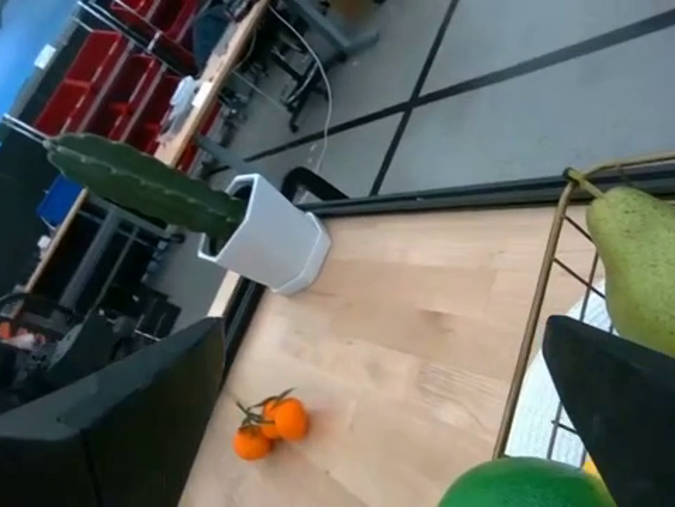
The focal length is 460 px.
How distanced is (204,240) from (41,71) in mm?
4305

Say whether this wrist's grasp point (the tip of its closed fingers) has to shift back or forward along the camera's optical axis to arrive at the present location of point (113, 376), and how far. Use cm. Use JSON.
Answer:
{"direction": "back", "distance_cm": 3.5}

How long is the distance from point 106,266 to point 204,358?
169.87 inches

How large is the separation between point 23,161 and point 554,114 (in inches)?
163.78

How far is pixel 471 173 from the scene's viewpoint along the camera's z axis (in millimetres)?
1758

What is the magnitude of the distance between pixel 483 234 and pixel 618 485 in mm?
380

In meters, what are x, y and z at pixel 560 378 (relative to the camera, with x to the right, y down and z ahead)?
(0.049, 0.027, 0.099)

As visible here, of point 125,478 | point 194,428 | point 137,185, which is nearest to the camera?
point 125,478

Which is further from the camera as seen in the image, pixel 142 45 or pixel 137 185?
pixel 142 45

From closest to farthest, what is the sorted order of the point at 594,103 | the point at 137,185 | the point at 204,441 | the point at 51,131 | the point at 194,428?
the point at 194,428 < the point at 137,185 < the point at 204,441 < the point at 594,103 < the point at 51,131

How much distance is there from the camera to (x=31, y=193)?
3.902 meters

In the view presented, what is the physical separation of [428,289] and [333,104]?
2.818 m

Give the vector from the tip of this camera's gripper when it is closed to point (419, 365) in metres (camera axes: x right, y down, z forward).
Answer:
(0.068, 0.088, 0.324)

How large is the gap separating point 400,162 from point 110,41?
3384 mm

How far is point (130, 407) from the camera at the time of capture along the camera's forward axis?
6.8 centimetres

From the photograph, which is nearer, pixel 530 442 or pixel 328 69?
pixel 530 442

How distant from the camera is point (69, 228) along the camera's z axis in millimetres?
3818

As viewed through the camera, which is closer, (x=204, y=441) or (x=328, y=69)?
(x=204, y=441)

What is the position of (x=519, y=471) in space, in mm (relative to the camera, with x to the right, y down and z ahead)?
(67, 80, 166)

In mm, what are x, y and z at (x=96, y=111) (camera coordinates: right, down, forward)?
(-2110, -1237, 3969)

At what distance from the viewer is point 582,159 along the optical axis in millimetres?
1405

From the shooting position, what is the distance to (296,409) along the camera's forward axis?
1.635 ft

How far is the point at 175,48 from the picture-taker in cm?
420.9

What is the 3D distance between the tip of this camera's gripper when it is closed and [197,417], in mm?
45

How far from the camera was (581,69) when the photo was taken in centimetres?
158.2

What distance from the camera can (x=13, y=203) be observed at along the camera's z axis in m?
3.850

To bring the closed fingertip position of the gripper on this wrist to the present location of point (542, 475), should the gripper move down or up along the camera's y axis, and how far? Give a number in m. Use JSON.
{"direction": "down", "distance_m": 0.061}
